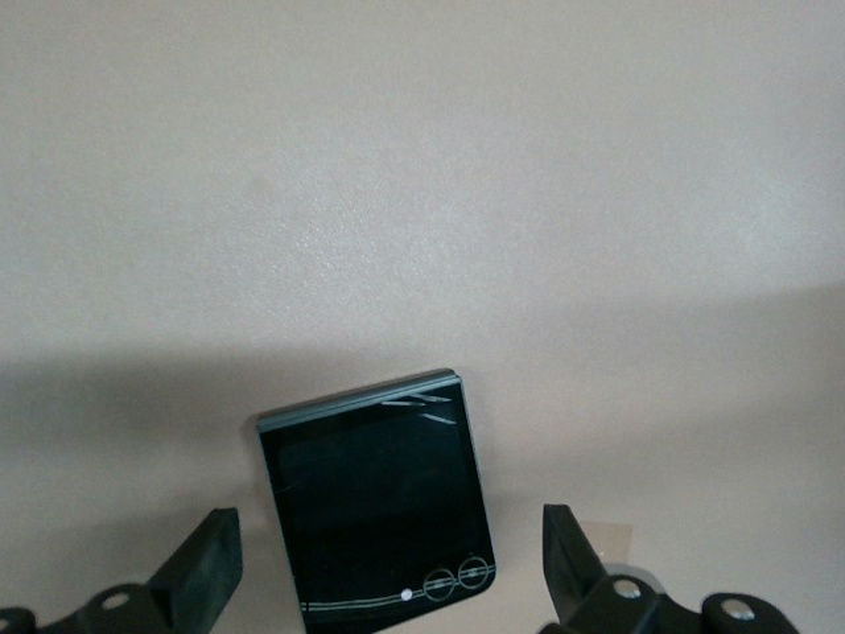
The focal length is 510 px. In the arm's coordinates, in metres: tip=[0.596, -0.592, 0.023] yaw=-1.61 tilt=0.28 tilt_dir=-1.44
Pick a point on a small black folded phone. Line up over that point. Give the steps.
Small black folded phone: at (376, 510)
Spot straight below the gripper: (384, 497)
Error right in the picture ≈ -0.003 m
Error up in the picture ≈ -0.005 m
Picture right, in the arm's axes = (cos(yaw), sin(yaw)) = (cos(-1.61), sin(-1.61)) = (-0.039, -0.999)
Picture up, in the arm's axes = (-sin(yaw), cos(yaw)) = (0.999, -0.039)
Move = error right × picture right + error up × picture up = -0.003 × (-0.039, -0.999) + (-0.005) × (0.999, -0.039) = (-0.005, 0.003) m
Goal = tip + move = (0.596, -0.592) + (-0.005, 0.003) = (0.591, -0.589) m
Distance to move = √((-0.005)² + 0.003²) = 0.006 m
Lined up to begin with (within 0.02 m)? 0.006 < 0.02, so yes
